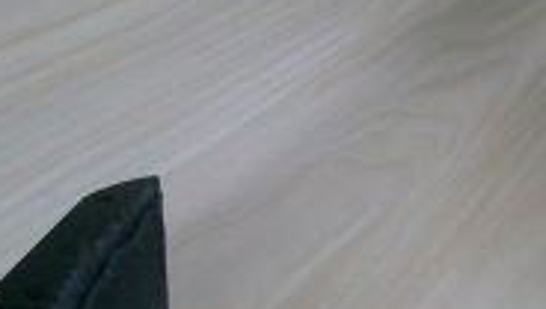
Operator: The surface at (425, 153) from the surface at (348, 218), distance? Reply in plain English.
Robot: Close to 0.052m.
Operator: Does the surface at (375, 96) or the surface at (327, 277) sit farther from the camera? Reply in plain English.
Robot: The surface at (375, 96) is farther.
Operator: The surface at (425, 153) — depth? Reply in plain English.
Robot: Looks like 0.283m.
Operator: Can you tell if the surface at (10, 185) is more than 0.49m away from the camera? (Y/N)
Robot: N
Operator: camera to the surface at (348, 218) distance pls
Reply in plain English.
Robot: 0.260m.
